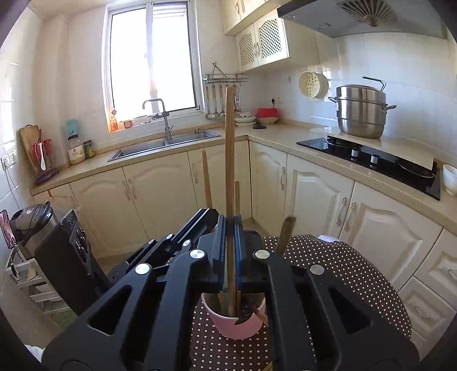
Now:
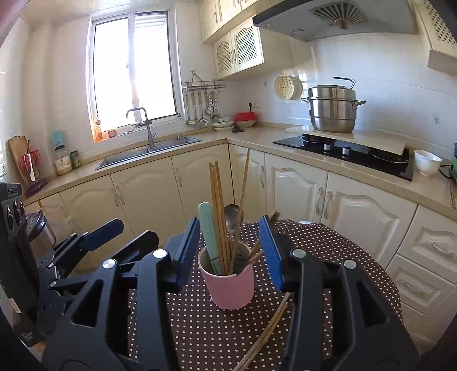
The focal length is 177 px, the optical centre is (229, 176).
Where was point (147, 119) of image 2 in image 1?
[165, 111]
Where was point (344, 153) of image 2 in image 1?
[372, 161]
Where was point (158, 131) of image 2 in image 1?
[176, 124]
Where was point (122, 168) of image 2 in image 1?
[135, 161]
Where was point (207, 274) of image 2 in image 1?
[211, 311]
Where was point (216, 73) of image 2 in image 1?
[239, 66]
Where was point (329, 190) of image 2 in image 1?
[354, 201]
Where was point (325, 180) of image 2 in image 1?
[351, 190]
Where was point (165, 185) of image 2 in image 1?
[180, 180]
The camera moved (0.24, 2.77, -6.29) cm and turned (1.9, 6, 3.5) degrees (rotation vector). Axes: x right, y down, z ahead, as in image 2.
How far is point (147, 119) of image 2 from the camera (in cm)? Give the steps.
Match in image 1: (165, 111)
Lens distortion: too large to triangulate
Estimated depth ≈ 130.4 cm
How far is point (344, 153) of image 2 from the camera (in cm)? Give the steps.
Match in image 1: (372, 161)
Lens distortion: too large to triangulate
Estimated depth ≈ 63.1 cm
